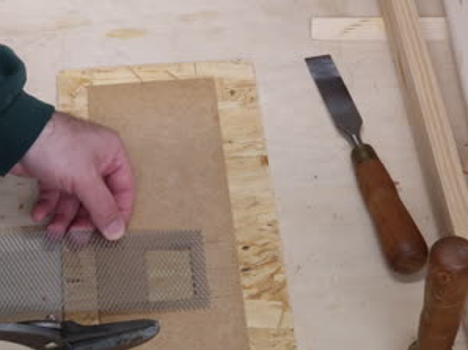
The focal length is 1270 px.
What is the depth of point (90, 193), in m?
1.38
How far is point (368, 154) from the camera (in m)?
1.41
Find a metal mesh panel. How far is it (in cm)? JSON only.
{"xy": [29, 275], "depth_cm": 135.7}
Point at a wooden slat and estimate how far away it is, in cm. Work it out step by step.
Location: (369, 29)
Endpoints: (311, 29), (446, 29)
Span in pixels = 446 - 311 = 135 px
Physical span: about 16.4 cm
Depth = focal length * physical span / span in pixels = 1270 * 16.4 / 135 = 154.3 cm
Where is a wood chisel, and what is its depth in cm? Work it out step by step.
Location: (371, 175)
Endpoints: (318, 57), (415, 270)
Span in pixels = sqrt((415 - 318)^2 + (270 - 57)^2) = 234 px
Physical span: about 25.5 cm
Depth = focal length * physical span / span in pixels = 1270 * 25.5 / 234 = 138.4 cm
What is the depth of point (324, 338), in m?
1.33
